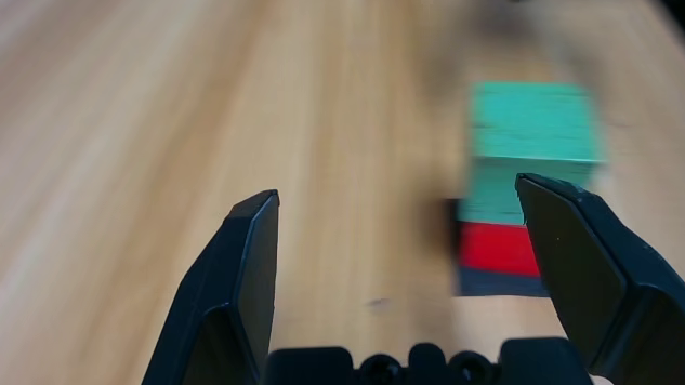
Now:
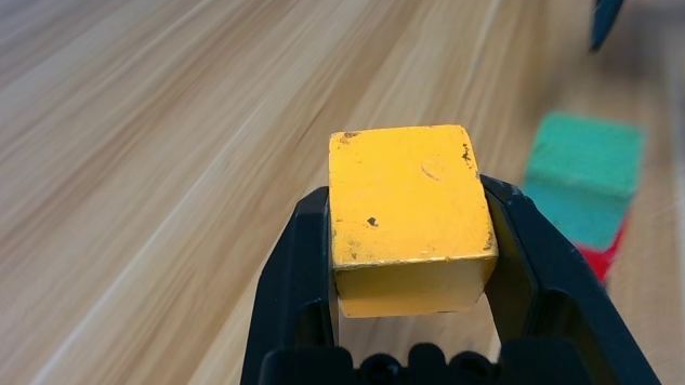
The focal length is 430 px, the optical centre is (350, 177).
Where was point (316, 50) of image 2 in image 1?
[162, 49]
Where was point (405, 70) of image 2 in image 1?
[277, 60]
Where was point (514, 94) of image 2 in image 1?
[403, 70]
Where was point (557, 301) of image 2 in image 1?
on the gripper
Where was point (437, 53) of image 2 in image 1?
[309, 36]
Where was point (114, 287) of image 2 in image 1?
out of view
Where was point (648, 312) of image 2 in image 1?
hidden
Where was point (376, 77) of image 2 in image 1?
[244, 72]
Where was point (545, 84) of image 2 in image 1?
[432, 56]
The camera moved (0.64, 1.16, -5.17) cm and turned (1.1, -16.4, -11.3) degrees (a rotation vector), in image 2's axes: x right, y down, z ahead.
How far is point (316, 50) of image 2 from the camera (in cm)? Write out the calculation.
In image 1: (162, 49)
Lens distortion: small
Corrected for the turn = (162, 49) rotated by (-1.1, 16.4, 11.3) degrees = (320, 46)
Shift in x = 320 - 316 = 4 px, too small to triangulate
Depth by eye ≈ 40.8 cm
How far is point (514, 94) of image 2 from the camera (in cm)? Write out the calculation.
In image 1: (403, 70)
Lens distortion: small
Corrected for the turn = (403, 70) rotated by (-1.1, 16.4, 11.3) degrees = (557, 96)
Shift in x = 557 - 514 = 43 px
Pixels from centre = 557 - 350 = 207 px
Depth = (focal length · move right - pixels from centre · move ahead) / shift = (430 · 0.64 - 207 · (-5.17)) / 43 = (275.2 - (-1070.19)) / 43 = 1345.39 / 43 = 31.3 cm
